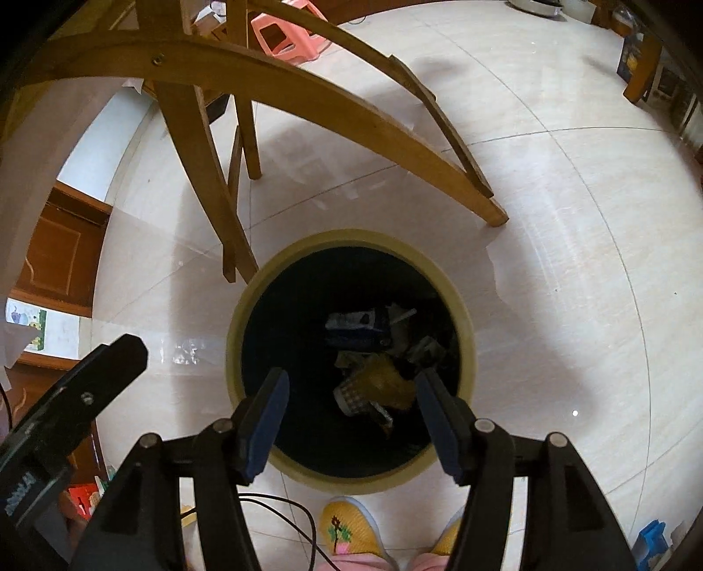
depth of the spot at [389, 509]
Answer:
0.382m
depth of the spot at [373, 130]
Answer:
0.189m
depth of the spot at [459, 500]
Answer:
0.342m
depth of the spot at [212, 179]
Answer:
0.225m
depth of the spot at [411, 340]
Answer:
0.383m
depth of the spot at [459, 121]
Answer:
0.462m
